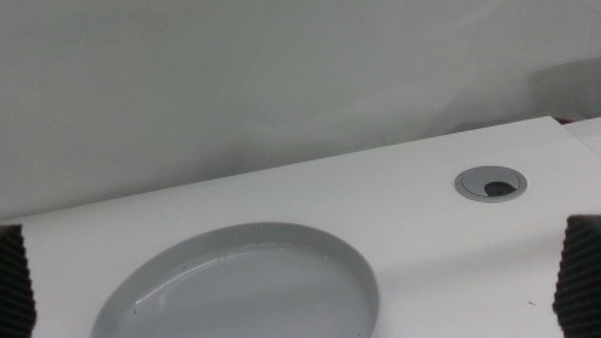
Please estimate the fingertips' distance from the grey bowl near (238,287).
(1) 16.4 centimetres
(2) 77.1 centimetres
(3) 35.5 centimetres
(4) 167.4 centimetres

3

